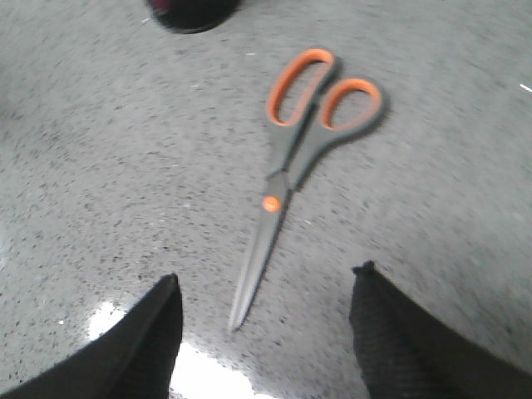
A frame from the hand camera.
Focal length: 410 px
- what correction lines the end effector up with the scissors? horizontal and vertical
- Correction is 2.4cm right and 0.8cm up.
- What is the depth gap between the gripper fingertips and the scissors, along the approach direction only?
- 17.2cm ahead.
